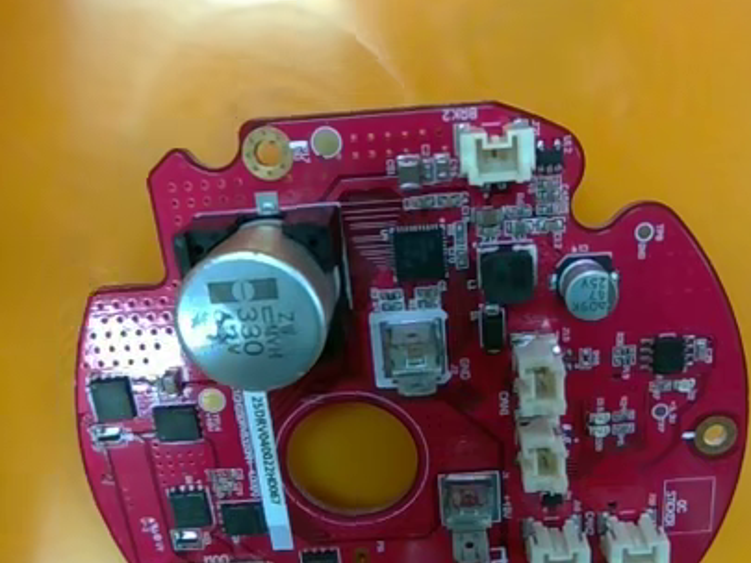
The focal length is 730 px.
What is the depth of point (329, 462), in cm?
10.3
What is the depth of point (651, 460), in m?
0.11
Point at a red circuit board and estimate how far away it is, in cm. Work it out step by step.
Position in the image: (625, 436)
Edges: (79, 418), (743, 374)
Span in pixels = √((743 - 79)² + (418 - 374)²) = 665 px
Actual span ≈ 9.3 cm
Depth = focal length · actual span / span in pixels = 730 · 9.3 / 665 = 10.2 cm
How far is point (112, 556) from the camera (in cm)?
10.8
